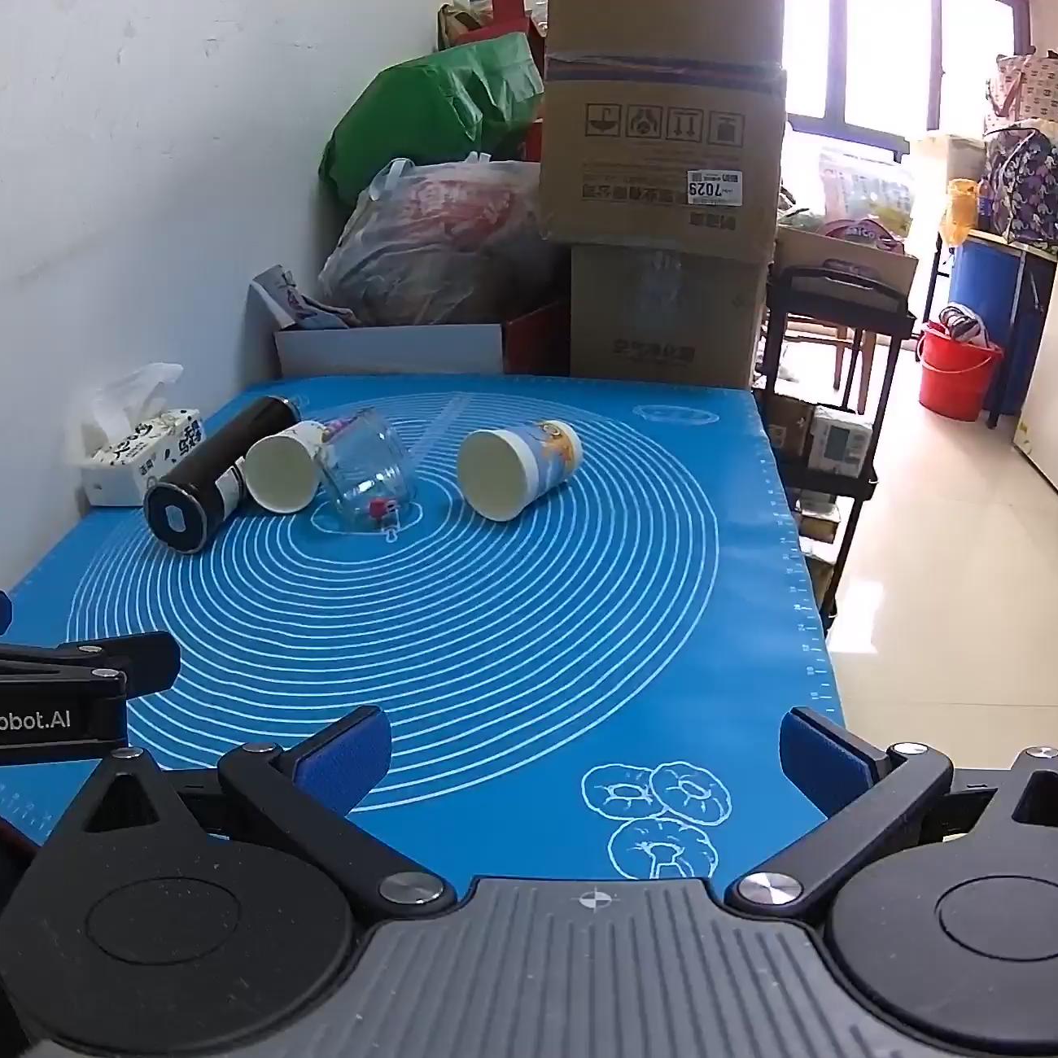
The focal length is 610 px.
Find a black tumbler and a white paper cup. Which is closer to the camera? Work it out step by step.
Black tumbler: pixel (188, 504), depth ≈ 39.1 cm
White paper cup: pixel (509, 468), depth ≈ 43.2 cm
Depths: 39.1 < 43.2
Closer: black tumbler
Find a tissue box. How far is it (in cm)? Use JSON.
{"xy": [120, 472], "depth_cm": 45.3}
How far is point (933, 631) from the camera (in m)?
1.080
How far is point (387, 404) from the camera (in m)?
0.664
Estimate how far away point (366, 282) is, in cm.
74.1
